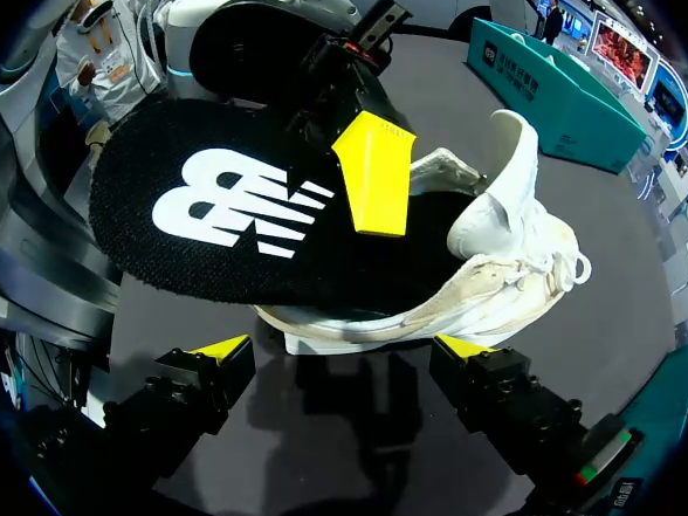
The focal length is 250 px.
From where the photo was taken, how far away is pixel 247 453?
15.3 centimetres

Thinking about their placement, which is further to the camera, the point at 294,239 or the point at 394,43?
the point at 394,43

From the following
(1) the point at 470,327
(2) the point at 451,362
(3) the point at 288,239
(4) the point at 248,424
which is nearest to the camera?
(3) the point at 288,239

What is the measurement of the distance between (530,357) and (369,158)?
227mm

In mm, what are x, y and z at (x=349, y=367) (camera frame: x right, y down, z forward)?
(4, 88, 184)

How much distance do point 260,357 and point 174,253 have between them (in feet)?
0.561

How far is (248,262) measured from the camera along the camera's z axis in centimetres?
5.9

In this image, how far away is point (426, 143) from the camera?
0.929 feet

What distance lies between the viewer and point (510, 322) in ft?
0.472

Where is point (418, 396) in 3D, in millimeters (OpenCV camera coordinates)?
(59, 110, 169)

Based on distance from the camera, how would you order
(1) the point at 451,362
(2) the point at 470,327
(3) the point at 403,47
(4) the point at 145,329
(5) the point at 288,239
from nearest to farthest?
1. (5) the point at 288,239
2. (1) the point at 451,362
3. (2) the point at 470,327
4. (4) the point at 145,329
5. (3) the point at 403,47

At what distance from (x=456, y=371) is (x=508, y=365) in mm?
23

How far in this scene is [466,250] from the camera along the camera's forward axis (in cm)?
9.3

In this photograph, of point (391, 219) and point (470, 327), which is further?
point (470, 327)

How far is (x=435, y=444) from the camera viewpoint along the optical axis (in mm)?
149

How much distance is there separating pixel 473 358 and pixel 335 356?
132 millimetres

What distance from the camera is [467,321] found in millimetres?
129

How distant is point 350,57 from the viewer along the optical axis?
0.087 meters

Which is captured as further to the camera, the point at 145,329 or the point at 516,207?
the point at 145,329

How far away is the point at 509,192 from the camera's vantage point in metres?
0.072

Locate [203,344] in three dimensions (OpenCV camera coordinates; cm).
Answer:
(-13.2, 8.3, 19.6)

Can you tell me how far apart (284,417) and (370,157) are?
0.645 ft

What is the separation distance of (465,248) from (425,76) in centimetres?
46.8
